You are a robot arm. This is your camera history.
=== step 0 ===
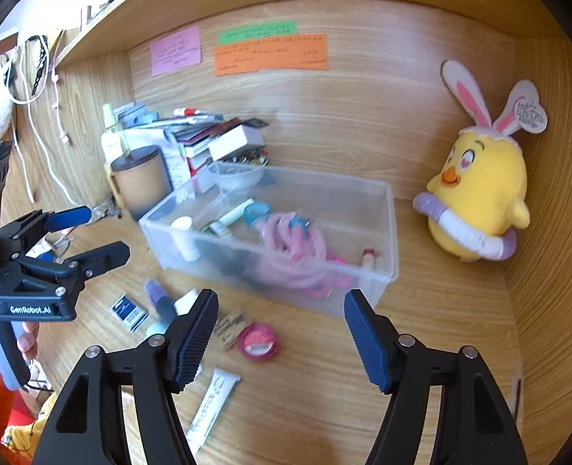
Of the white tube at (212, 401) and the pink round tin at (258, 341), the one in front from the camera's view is the white tube.
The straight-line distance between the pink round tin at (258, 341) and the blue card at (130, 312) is 15 cm.
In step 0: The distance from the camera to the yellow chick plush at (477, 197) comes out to 19 cm.
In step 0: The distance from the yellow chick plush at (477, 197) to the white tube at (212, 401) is 32 cm.
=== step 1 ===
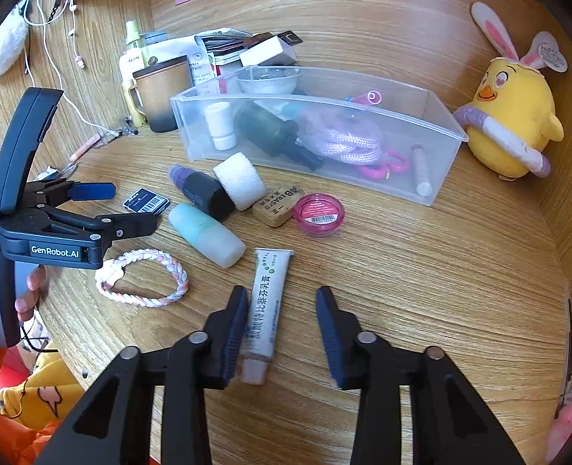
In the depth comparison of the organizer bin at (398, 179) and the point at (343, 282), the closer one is the point at (343, 282).
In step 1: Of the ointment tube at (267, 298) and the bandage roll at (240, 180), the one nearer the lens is the ointment tube.
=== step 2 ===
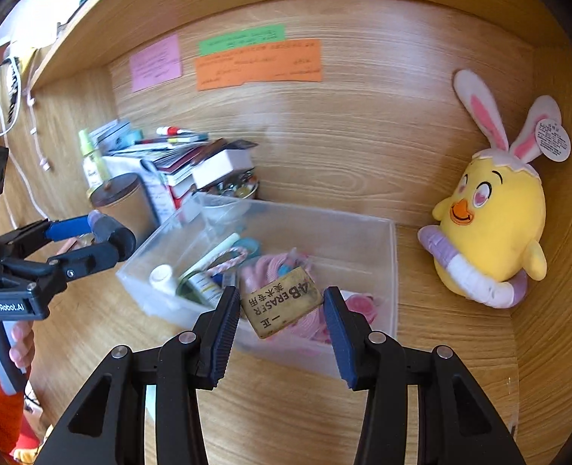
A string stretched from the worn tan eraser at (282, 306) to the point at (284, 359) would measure 10 cm.
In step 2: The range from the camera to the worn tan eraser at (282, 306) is 12 cm.
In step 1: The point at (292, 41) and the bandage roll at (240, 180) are 33 cm apart.
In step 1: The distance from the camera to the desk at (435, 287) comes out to 13 cm.
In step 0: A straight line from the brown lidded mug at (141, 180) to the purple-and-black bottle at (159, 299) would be 20 cm long.
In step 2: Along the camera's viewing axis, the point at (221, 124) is 35 cm out.
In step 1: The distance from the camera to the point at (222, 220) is 17 cm.
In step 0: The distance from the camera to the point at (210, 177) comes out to 33 cm.
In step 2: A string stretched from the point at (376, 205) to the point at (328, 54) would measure 24 cm.
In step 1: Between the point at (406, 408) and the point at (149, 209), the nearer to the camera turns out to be the point at (406, 408).
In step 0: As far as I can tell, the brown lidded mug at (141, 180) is 30 cm from the camera.
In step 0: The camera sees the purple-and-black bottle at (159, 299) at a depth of 21 cm.
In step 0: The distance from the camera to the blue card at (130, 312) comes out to 21 cm.
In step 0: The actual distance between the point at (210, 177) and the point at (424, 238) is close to 33 cm.
